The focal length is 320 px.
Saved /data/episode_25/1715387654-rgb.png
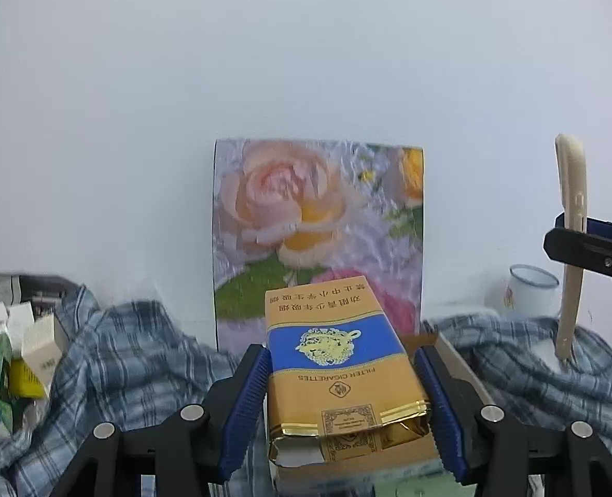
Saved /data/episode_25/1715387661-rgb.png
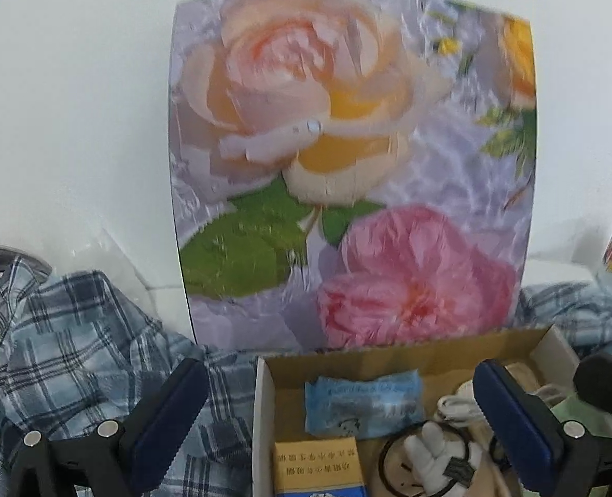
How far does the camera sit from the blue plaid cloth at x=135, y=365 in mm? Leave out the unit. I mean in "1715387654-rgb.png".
328
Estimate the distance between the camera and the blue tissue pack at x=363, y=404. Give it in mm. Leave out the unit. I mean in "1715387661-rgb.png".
179
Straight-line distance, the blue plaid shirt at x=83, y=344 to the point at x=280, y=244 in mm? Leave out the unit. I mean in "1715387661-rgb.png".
192
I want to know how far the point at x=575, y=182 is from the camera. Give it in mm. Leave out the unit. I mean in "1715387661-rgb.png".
313
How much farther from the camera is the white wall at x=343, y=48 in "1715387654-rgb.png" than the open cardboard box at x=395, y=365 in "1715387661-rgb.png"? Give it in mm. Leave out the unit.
209
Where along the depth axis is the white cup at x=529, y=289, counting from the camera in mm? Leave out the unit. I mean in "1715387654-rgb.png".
460
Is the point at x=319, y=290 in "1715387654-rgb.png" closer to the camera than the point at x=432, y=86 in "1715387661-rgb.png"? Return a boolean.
True
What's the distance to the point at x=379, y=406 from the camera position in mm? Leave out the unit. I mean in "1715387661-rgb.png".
176
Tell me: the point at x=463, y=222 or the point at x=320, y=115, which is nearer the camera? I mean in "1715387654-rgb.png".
point at x=320, y=115
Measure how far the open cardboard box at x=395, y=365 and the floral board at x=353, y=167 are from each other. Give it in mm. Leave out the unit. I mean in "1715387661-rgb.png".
144
